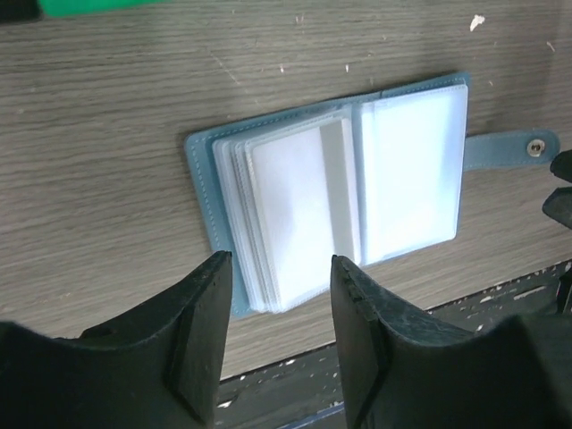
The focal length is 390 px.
Say which is nearer to the lens: pixel <192, 21> or pixel <121, 342>.
pixel <121, 342>
What distance separates pixel <69, 282> from the camera?
approx. 17.6 cm
depth of pixel <520, 309>
approx. 33.5 cm
Judge whether pixel <23, 286> lies more than 24 cm away from the camera.
no
Compute the depth of pixel <204, 111> in camera coordinates.
approx. 17.2 cm
So how far away from us is pixel <222, 55> in this picture?
approx. 16.6 cm
